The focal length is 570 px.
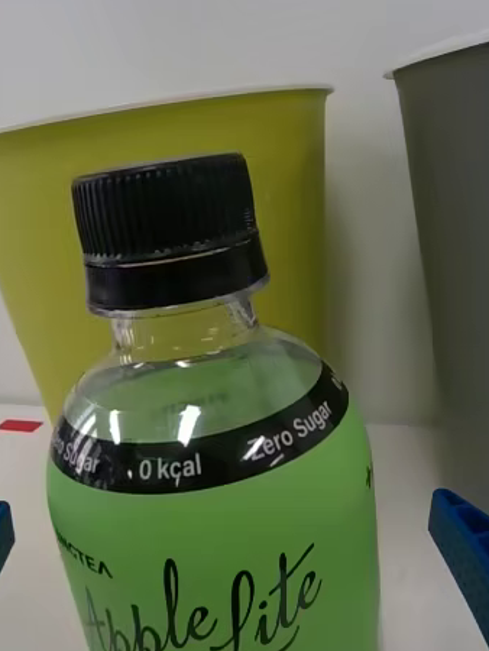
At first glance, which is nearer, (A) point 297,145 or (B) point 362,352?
(A) point 297,145

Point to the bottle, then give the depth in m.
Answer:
(216, 534), 0.080 m

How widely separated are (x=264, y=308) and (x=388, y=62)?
180 millimetres

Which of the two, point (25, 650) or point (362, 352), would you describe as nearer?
point (25, 650)

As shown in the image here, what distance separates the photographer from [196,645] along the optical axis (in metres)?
0.085

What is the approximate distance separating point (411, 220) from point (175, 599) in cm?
33.2

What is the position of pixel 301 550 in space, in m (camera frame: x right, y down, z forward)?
(0.009, 0.034, 0.085)

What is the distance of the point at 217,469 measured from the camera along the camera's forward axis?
8.1 centimetres

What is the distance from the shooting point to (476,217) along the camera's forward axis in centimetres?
20.1

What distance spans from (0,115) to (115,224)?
1.356ft

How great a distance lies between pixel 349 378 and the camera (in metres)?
0.430

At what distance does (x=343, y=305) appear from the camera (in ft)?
1.343

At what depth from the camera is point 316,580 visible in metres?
0.088

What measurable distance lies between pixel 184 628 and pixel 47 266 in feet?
0.625

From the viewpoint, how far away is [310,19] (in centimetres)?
34.3

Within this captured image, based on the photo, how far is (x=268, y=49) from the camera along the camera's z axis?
1.171ft

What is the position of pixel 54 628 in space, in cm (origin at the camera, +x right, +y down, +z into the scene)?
(-9.3, 14.9, 26.8)

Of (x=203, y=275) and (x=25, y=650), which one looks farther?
(x=25, y=650)
